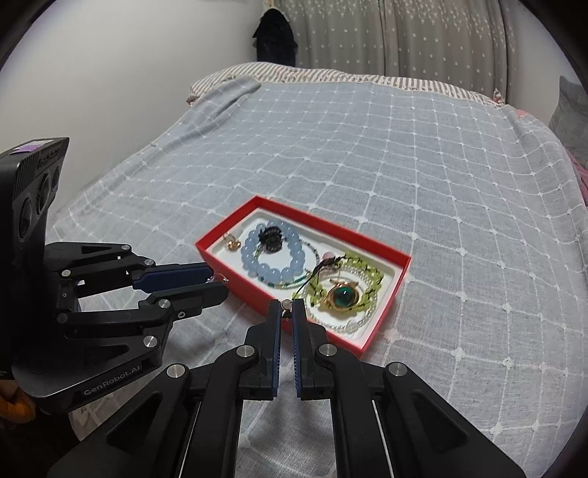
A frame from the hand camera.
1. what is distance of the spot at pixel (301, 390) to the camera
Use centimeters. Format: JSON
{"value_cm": 6.6}
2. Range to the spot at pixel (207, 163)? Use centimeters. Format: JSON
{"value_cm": 49.0}
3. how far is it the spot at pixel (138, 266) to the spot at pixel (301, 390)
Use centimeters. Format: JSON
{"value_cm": 12.6}
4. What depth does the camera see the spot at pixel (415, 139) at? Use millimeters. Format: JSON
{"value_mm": 474}
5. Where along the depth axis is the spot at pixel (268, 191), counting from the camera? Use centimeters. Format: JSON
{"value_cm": 35.8}
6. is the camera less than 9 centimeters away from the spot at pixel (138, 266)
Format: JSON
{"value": false}
